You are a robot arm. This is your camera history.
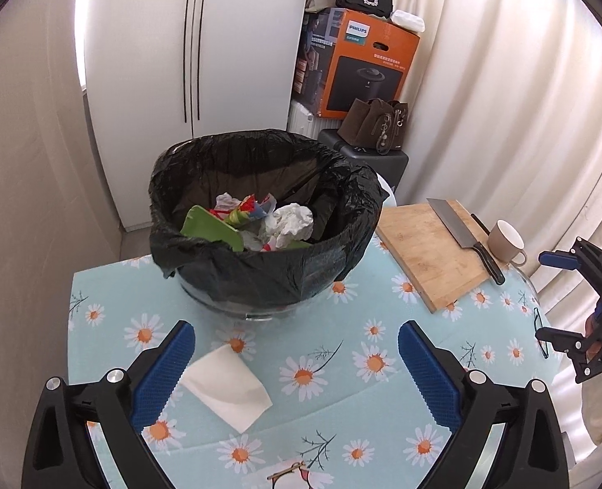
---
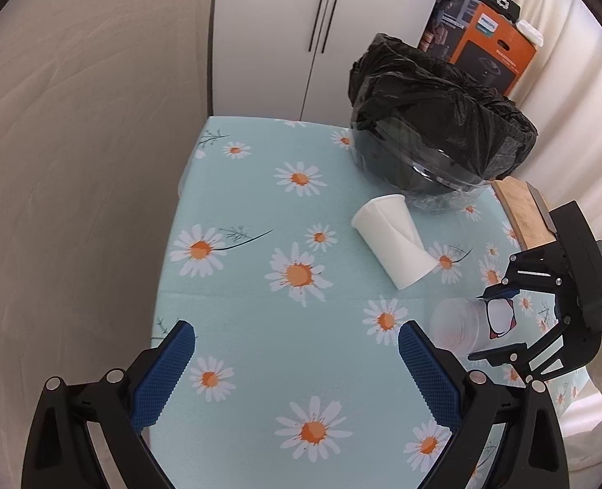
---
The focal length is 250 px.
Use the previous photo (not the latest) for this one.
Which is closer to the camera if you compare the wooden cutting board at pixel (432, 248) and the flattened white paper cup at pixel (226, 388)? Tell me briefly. I'd say the flattened white paper cup.
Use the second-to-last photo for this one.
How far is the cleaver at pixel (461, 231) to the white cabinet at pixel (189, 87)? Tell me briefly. It's about 117.7cm.
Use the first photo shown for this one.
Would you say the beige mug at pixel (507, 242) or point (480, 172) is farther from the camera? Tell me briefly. That's point (480, 172).
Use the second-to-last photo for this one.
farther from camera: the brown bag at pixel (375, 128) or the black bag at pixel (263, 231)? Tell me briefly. The brown bag, by depth.
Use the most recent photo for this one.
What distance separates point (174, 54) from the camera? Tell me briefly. 53.3cm or so.
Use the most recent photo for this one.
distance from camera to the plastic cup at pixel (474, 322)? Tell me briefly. Approximately 18.1cm.
